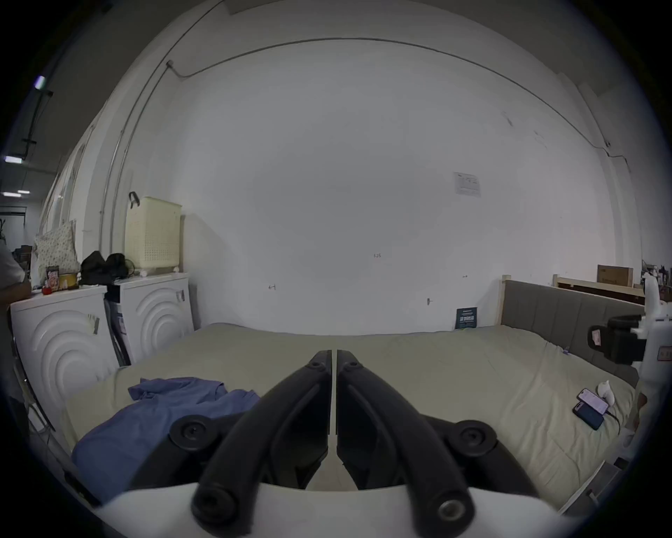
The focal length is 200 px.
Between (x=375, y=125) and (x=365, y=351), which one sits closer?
(x=365, y=351)

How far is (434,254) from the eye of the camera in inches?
44.81

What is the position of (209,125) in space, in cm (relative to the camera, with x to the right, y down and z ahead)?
(-108.1, -122.8, 116.2)

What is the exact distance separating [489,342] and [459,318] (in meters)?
0.329

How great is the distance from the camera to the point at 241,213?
3.880 ft

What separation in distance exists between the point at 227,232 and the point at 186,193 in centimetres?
56.9

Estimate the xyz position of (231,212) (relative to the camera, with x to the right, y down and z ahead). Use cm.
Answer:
(-71.1, -38.5, 118.6)

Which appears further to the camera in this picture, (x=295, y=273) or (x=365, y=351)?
(x=295, y=273)

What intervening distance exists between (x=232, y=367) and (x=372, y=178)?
124.4 cm

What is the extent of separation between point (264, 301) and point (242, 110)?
1521 mm

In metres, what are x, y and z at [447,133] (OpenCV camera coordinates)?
(0.810, -0.994, 1.072)

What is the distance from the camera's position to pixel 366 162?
3.698 ft

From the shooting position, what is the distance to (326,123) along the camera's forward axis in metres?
1.125

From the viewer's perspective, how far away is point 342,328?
46.49 inches

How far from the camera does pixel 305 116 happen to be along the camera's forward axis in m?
1.130

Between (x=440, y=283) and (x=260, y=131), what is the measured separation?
163.2 centimetres

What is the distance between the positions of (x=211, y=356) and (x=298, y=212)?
0.923 metres

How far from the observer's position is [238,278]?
3.959 feet

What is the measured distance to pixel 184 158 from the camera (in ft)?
3.886

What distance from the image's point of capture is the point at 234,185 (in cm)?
117.6
